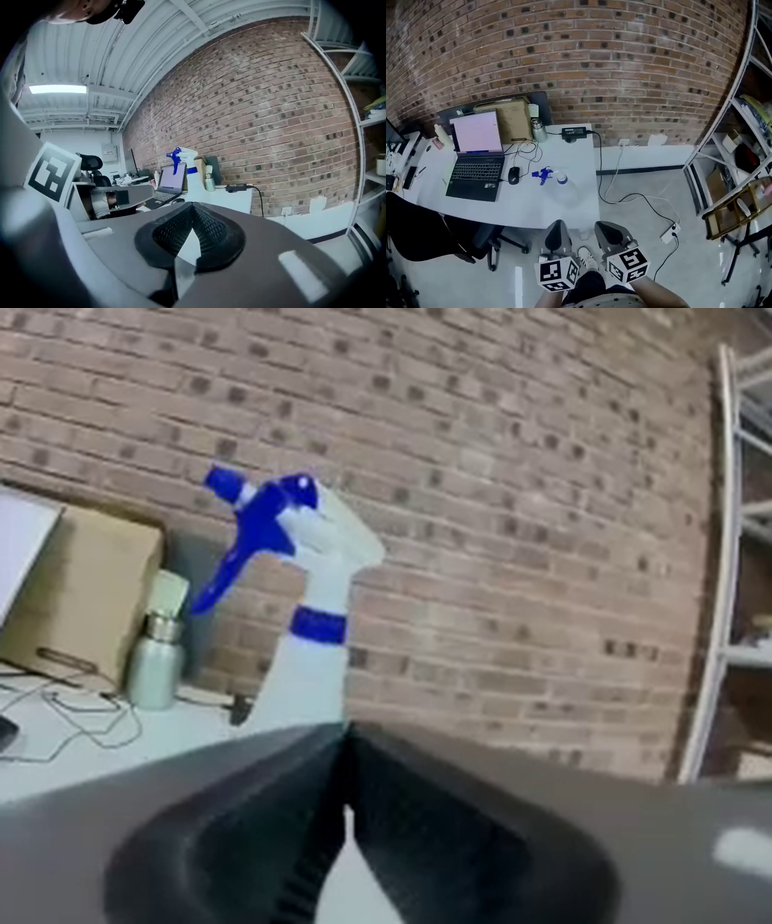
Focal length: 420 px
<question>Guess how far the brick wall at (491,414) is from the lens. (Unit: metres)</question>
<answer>Roughly 0.885 m.</answer>
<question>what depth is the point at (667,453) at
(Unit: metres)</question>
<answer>Roughly 1.077 m.</answer>
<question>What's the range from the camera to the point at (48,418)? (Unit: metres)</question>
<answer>Roughly 0.605 m.</answer>
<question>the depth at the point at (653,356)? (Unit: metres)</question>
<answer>Roughly 1.030 m.</answer>
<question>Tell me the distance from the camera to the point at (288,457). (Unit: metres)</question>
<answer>Roughly 0.765 m.</answer>
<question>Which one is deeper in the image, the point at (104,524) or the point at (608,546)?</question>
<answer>The point at (608,546).</answer>
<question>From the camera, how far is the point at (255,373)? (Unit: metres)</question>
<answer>Roughly 0.716 m.</answer>
